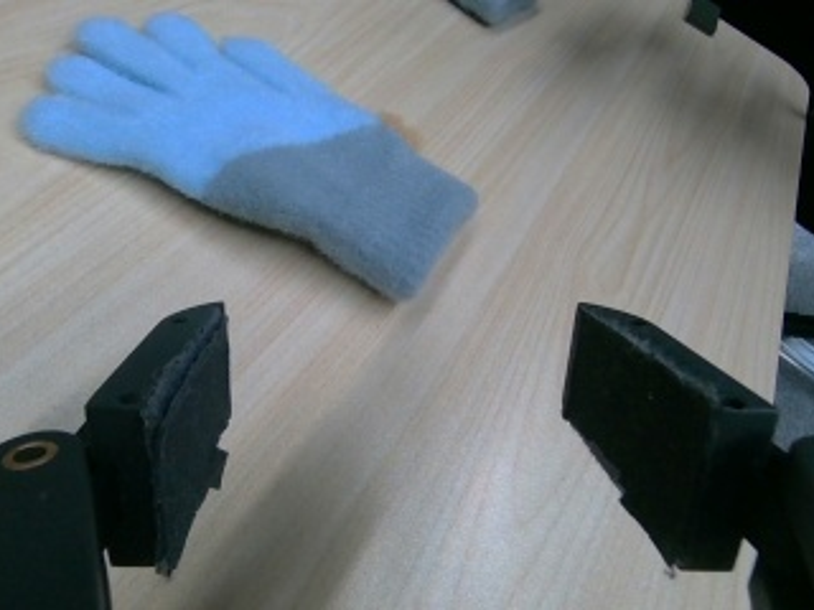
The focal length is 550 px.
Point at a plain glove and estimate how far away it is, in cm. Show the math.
Pixel: (237, 128)
Endpoints: (60, 56), (458, 226)
Size in the image = sqrt((458 - 60)^2 + (226 - 56)^2) = 433 px
True size ≈ 13.4 cm
Distance from the camera = focal length * true size / size in the image = 550 * 13.4 / 433 = 17.0 cm
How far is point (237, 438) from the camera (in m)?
0.132
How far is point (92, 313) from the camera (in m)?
0.136
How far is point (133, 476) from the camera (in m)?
0.066
